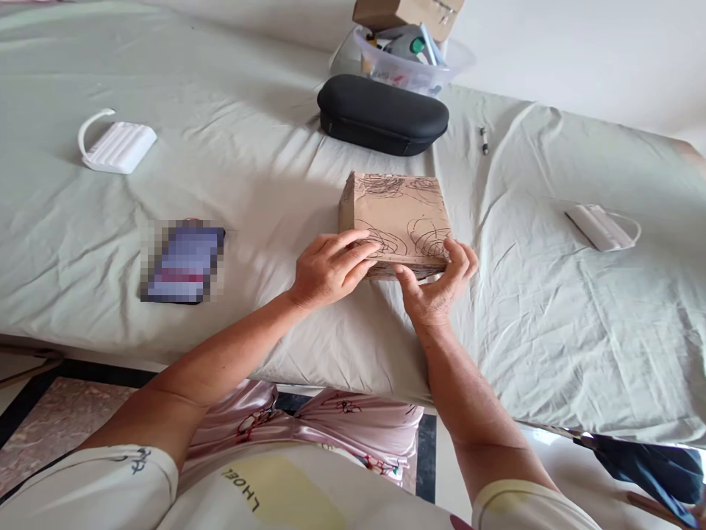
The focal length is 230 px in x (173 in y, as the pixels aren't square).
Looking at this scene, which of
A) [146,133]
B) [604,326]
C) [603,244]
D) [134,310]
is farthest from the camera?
[603,244]

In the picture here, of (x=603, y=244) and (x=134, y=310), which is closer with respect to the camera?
(x=134, y=310)

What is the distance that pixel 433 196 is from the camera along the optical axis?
368 mm

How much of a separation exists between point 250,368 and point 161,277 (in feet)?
0.712

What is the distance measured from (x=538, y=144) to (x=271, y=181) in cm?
79.1

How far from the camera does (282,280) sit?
357 mm

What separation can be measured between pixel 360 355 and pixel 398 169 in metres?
0.514

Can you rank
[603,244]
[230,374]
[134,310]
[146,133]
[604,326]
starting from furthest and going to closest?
[603,244] → [604,326] → [146,133] → [134,310] → [230,374]

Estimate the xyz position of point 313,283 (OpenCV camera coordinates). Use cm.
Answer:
(-4.7, 2.9, 26.7)

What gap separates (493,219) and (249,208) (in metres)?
0.502

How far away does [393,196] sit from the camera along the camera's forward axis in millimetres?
354

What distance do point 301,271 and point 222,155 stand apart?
403mm

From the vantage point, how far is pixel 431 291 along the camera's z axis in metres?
0.304

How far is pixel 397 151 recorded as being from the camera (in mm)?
532

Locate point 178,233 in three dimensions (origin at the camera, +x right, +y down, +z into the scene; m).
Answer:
(-0.266, -0.063, 0.324)

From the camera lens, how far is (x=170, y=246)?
0.317 metres

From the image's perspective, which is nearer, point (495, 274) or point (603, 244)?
point (495, 274)

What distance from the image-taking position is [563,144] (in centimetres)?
77.6

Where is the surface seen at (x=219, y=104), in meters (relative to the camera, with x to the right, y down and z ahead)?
(-0.318, -0.503, 0.518)

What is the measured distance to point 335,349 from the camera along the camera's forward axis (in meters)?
0.333

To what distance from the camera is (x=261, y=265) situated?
1.179ft

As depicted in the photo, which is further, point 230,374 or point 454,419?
point 454,419

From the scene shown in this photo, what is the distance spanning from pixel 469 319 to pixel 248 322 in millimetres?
349
